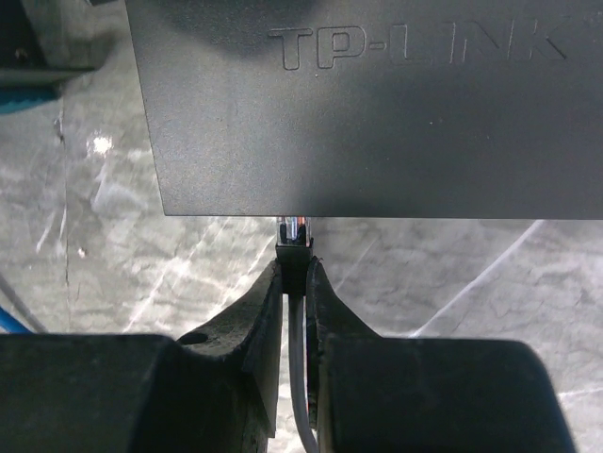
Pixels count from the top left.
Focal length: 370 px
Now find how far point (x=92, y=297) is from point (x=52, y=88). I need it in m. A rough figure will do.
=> 0.09 m
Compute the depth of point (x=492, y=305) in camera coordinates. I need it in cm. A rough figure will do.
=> 15 cm
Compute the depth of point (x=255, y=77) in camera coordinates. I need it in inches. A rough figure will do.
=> 4 in
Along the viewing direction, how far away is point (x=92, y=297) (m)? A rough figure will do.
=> 0.18 m
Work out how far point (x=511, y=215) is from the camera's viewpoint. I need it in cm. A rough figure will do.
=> 11 cm
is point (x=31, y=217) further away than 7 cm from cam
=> yep
